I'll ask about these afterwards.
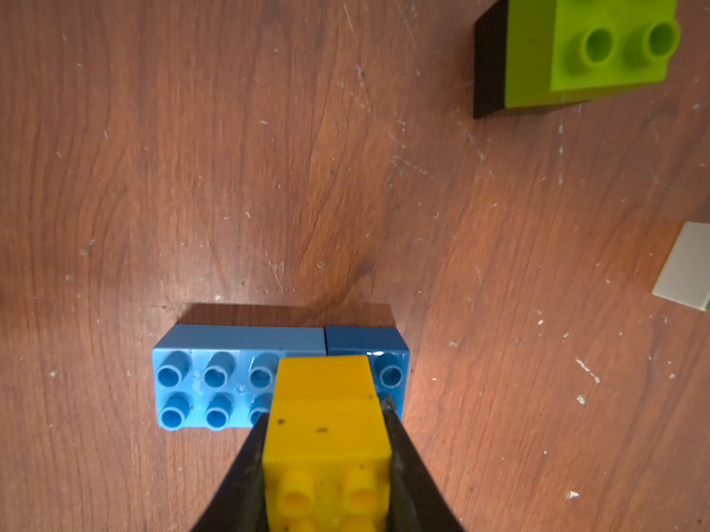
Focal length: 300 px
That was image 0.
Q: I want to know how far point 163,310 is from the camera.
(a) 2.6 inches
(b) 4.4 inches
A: (b)
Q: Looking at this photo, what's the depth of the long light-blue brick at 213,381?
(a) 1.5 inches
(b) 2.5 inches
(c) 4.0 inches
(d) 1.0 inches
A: (c)
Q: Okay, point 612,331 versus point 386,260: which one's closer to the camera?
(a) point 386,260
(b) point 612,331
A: (a)
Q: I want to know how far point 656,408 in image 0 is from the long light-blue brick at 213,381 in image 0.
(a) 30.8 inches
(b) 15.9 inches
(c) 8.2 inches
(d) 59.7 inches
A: (c)
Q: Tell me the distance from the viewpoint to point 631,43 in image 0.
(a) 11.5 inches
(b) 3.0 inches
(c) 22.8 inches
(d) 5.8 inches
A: (b)
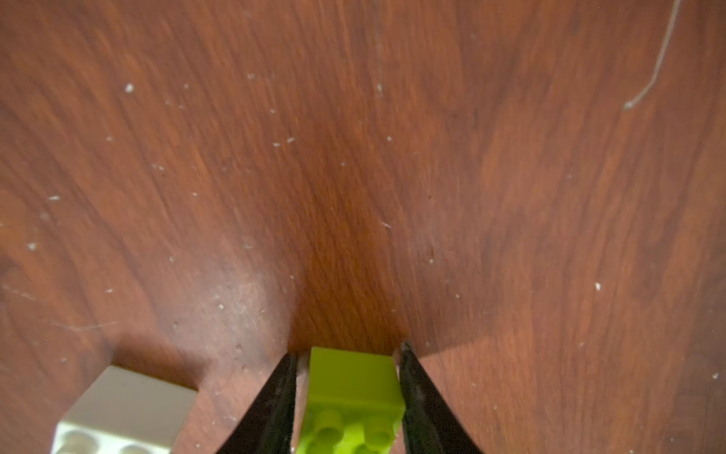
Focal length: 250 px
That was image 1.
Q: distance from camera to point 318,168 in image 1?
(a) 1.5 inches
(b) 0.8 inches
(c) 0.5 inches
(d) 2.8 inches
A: (d)
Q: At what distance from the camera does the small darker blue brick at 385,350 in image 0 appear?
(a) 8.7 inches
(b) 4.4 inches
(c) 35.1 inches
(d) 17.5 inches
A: (b)
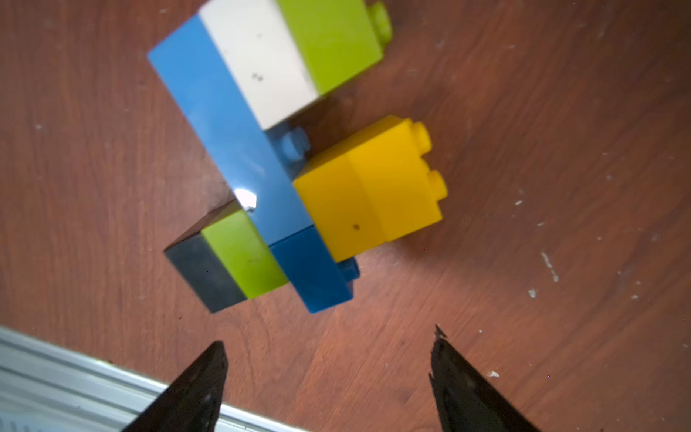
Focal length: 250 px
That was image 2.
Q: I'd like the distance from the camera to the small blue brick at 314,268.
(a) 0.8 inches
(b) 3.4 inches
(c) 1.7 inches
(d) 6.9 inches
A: (b)
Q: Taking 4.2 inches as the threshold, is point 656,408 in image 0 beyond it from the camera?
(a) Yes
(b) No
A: (a)
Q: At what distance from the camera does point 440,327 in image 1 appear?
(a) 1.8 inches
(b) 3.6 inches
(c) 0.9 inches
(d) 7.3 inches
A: (b)
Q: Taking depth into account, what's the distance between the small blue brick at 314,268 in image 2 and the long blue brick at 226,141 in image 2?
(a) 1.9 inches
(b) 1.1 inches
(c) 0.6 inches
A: (a)
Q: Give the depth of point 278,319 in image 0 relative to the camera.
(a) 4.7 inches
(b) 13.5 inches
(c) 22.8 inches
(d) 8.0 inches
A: (a)
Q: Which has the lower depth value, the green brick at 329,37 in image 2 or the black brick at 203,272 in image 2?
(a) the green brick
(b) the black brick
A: (a)
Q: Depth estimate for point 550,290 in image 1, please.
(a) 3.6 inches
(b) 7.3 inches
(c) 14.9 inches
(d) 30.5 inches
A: (a)
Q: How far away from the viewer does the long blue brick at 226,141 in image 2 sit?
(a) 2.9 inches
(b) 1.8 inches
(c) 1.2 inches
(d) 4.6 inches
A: (a)
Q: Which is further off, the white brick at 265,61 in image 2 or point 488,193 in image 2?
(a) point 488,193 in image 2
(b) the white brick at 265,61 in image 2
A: (a)
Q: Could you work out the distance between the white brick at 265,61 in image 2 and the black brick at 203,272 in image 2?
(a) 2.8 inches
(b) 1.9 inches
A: (a)
